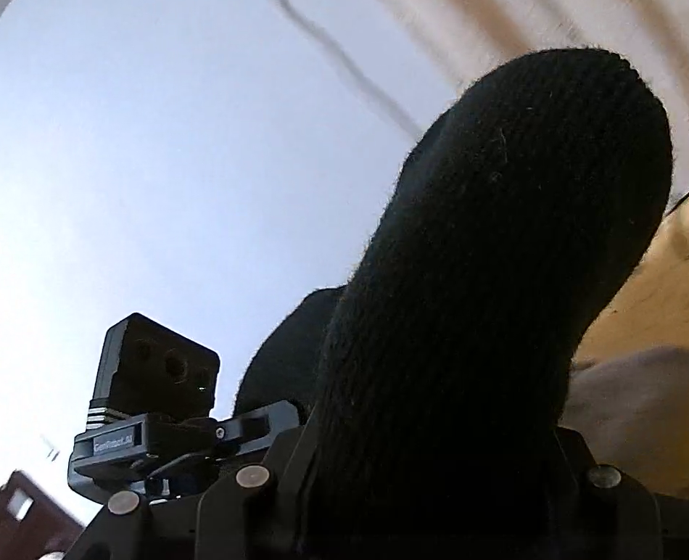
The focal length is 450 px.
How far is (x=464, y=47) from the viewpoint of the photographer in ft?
2.232

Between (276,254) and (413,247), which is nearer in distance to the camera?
(413,247)

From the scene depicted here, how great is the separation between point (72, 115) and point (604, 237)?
1.319 meters

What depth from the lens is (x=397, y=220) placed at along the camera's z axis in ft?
0.275

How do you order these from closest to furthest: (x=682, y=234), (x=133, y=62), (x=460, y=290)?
(x=460, y=290), (x=682, y=234), (x=133, y=62)

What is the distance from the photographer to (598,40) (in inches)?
16.12

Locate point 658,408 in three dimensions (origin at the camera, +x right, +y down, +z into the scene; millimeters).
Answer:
(198, 85, 226)

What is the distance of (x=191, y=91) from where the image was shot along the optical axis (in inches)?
38.64

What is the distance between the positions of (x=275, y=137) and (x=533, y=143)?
99.2 centimetres

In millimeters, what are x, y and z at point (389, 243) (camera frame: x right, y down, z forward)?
(8, -7, 83)

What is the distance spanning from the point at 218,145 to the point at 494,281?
1.058 meters

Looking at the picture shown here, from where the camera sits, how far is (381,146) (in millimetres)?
964

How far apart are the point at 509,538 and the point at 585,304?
50 mm

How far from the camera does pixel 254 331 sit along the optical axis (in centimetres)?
118.4

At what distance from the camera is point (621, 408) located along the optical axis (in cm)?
24.4

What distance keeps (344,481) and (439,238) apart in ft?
0.164

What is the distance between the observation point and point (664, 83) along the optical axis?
0.409 metres

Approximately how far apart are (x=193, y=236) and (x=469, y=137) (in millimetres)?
1121

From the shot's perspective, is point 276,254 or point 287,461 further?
point 276,254

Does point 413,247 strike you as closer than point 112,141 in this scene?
Yes

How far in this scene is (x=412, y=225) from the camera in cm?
8.1

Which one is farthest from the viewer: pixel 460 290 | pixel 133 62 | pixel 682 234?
pixel 133 62

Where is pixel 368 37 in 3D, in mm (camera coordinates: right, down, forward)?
(34, -524, 868)
